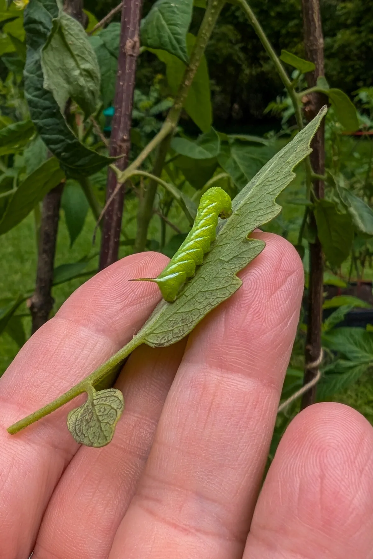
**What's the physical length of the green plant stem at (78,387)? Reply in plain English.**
Taking its longest dimension, the green plant stem at (78,387) measures about 36 millimetres.

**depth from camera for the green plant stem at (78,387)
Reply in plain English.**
The green plant stem at (78,387) lies at roughly 148 millimetres from the camera.

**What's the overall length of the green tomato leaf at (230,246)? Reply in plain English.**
Measured end to end, the green tomato leaf at (230,246) is approximately 67 millimetres.

